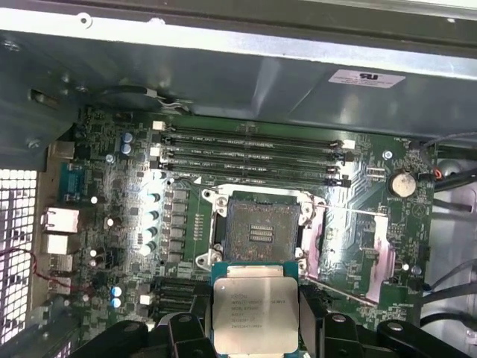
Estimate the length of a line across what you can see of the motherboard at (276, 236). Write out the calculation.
Real span ≈ 28.4 cm
Edges: (78, 223), (427, 247)
Span in pixels = √((427 - 78)² + (247 - 223)²) = 350 px
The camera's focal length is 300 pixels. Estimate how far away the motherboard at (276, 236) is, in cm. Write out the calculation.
Depth = focal length × real span / span in pixels = 300 × 28.4 / 350 = 24.3 cm
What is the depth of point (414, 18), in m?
0.094
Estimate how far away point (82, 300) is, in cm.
24.4
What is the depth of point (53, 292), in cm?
22.9
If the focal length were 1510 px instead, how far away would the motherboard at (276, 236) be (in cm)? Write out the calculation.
Depth = focal length × real span / span in pixels = 1510 × 28.4 / 350 = 122.5 cm
